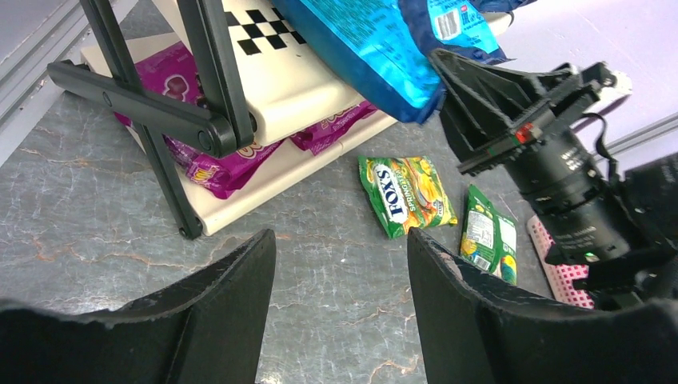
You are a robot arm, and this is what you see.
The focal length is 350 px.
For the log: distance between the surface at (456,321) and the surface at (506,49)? About 86.0 cm, straight-line.
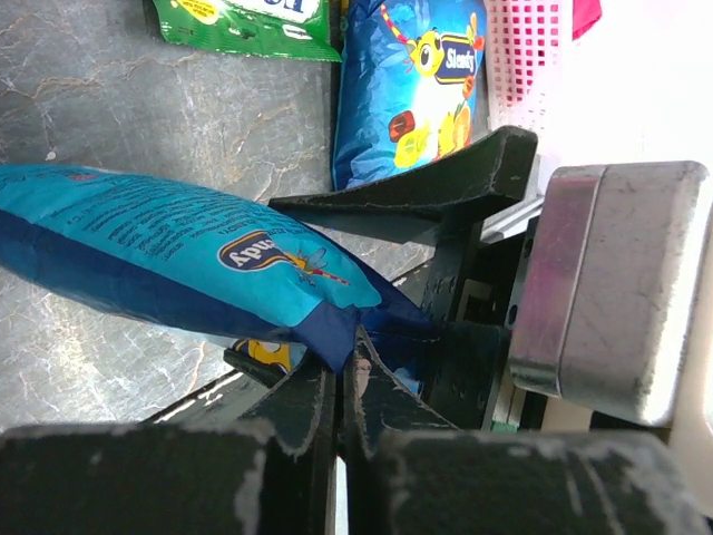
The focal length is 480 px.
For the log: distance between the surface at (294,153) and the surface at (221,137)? About 6.5 cm, straight-line.
